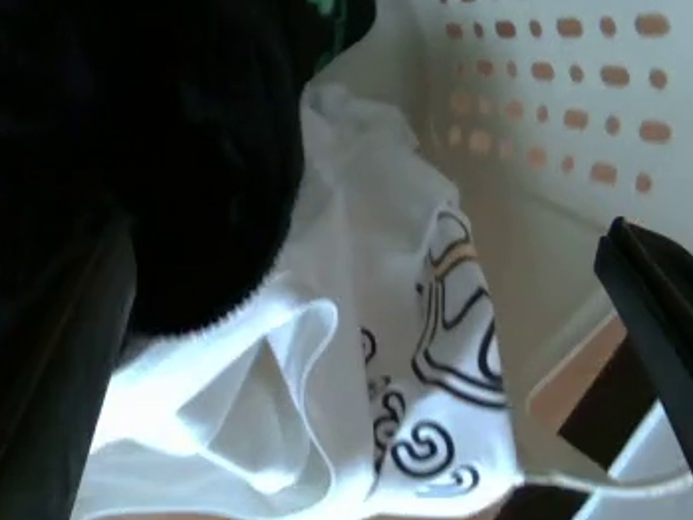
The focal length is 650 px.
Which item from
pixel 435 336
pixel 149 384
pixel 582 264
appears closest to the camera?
pixel 149 384

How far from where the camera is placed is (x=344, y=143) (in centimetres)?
44.7

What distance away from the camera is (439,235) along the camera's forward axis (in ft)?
1.38

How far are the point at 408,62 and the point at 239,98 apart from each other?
427 mm

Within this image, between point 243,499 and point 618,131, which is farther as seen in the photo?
point 618,131

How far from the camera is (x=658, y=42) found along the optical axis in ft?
1.43

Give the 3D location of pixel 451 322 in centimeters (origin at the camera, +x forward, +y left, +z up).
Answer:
(37.3, -6.1, -3.6)

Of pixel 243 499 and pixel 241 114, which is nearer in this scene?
pixel 241 114

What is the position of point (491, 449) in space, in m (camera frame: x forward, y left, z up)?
(0.353, -0.080, -0.104)

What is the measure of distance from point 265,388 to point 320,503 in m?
0.07

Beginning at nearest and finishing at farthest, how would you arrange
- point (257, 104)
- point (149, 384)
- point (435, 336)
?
point (257, 104), point (149, 384), point (435, 336)

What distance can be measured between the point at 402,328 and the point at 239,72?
8.02 inches

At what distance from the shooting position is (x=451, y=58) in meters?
0.59

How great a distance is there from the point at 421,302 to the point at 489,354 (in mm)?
53

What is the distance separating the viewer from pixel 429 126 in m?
0.61

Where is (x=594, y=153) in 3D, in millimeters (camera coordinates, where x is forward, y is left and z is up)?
(489, -186, 80)

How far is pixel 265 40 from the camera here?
19.9 centimetres

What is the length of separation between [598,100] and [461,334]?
234 millimetres

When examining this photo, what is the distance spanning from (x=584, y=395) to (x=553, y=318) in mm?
567

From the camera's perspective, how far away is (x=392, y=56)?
59.8 cm

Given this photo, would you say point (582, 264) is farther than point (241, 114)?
Yes

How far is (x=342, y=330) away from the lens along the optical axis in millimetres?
334

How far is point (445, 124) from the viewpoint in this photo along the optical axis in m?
0.60
